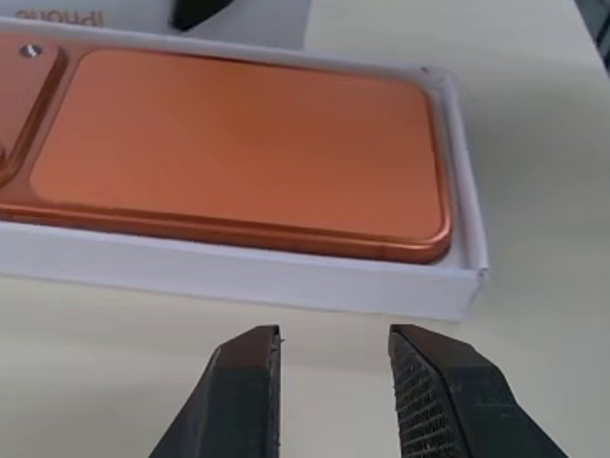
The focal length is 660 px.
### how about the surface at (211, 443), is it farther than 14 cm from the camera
No

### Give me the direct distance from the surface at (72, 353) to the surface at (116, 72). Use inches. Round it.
~4 in

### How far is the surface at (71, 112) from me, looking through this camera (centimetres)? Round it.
~19 cm

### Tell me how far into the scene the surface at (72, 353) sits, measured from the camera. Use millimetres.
~157 mm

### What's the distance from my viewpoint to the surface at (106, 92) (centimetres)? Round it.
~20 cm

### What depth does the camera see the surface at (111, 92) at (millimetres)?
~202 mm

